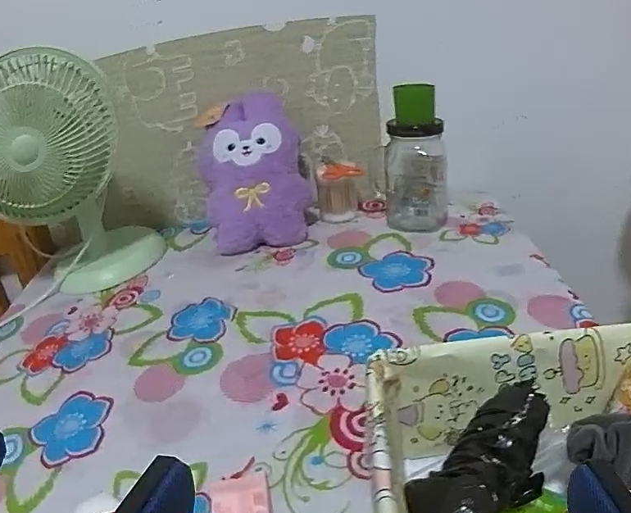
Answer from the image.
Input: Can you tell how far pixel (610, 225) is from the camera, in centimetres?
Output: approximately 80.1 centimetres
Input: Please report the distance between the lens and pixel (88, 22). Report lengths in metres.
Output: approximately 0.646 metres
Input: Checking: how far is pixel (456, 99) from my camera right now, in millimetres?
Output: approximately 715 millimetres
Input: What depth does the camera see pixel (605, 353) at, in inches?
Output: approximately 10.6 inches
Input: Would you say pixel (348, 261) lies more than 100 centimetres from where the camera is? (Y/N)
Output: N
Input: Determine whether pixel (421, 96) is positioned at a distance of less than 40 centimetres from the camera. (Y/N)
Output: N
